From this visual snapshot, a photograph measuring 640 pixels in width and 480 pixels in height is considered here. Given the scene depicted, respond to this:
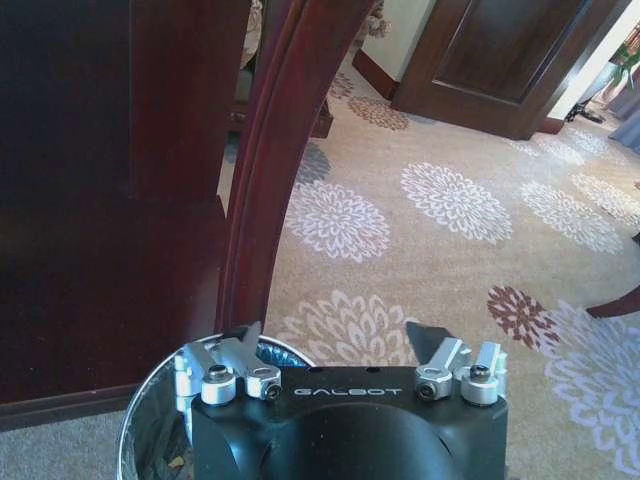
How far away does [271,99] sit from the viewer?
391mm

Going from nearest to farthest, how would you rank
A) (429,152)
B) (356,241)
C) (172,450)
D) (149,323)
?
(172,450) < (149,323) < (356,241) < (429,152)

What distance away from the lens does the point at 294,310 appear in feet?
2.77

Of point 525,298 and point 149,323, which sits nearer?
point 149,323

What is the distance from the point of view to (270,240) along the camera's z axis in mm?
516

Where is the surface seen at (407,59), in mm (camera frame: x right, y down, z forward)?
(422, -845, 1801)

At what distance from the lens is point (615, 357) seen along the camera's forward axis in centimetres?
105.7

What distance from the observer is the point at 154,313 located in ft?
2.12

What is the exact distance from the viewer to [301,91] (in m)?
0.39

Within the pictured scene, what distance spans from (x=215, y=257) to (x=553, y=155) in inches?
82.63

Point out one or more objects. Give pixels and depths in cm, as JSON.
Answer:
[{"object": "curved table leg", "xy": [271, 179], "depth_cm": 46.6}]

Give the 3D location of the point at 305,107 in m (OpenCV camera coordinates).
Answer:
(-0.011, -0.141, 0.409)

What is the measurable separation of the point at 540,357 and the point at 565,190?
1.18 meters

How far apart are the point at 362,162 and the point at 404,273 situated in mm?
526

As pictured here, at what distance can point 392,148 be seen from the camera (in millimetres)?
1580

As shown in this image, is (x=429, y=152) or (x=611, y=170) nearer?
(x=429, y=152)

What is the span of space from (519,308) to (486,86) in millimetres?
1265

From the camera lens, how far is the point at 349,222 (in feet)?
3.71
